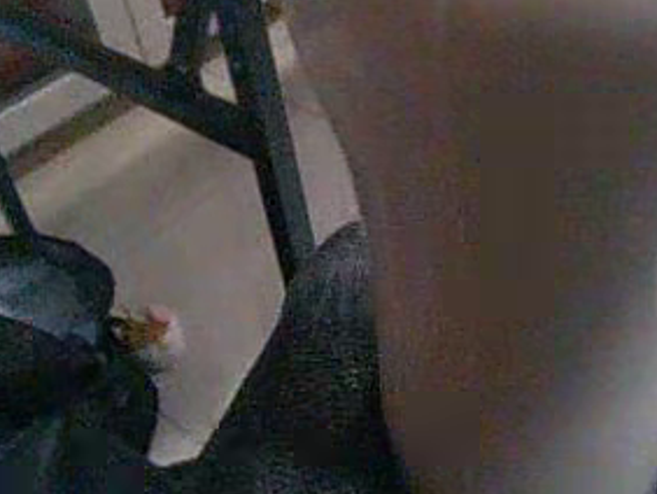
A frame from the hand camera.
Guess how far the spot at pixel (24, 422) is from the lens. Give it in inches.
The camera is 36.7 inches from the spot at pixel (24, 422).
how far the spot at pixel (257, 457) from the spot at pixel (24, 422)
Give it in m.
It's about 0.928 metres.
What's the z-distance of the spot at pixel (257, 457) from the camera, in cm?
I'd estimate 6.1 centimetres.
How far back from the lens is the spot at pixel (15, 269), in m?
I'd say 1.060 metres.
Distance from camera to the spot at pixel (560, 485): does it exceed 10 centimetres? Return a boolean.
False
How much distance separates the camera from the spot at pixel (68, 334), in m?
About 1.003 metres from the camera.
